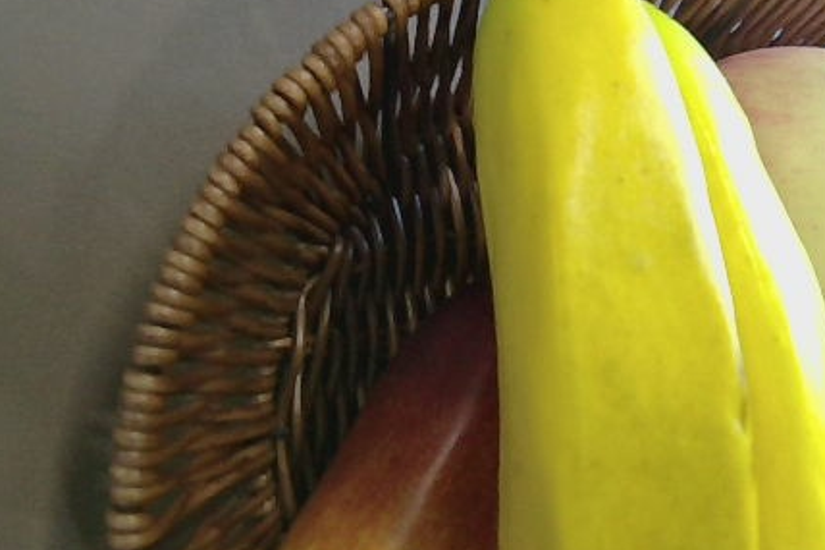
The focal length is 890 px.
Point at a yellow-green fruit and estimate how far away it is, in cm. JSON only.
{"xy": [627, 520], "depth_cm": 13.6}
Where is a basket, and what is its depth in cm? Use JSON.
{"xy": [328, 232], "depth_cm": 21.0}
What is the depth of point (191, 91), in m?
0.204
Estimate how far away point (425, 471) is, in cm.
17.5
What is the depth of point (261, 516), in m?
0.205
